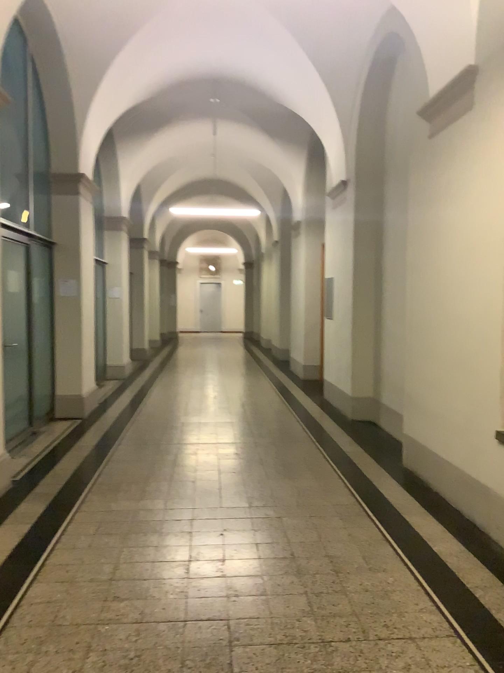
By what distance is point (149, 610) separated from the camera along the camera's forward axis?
2.66 m

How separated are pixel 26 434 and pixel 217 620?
3045 mm

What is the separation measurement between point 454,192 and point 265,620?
10.2 ft

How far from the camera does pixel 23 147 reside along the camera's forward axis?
465cm

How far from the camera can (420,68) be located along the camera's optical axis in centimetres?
468

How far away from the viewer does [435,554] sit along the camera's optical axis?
3.25 m

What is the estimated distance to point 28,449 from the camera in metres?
4.62

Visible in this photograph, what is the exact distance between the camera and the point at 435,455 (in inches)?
175

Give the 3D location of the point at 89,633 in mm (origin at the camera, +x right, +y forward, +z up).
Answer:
(-715, 2469, -1345)

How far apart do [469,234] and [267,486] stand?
2.41 m

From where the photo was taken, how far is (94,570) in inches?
120

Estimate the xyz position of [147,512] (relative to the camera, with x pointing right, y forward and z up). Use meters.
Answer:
(-0.72, 3.87, -1.27)

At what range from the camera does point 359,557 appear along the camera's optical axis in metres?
3.21

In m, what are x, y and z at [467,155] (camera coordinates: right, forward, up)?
(1.50, 3.86, 1.20)

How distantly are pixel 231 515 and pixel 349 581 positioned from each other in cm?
111

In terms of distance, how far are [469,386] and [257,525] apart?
67.0 inches

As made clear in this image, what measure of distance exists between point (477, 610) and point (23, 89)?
473cm

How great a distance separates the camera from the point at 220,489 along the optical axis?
435cm
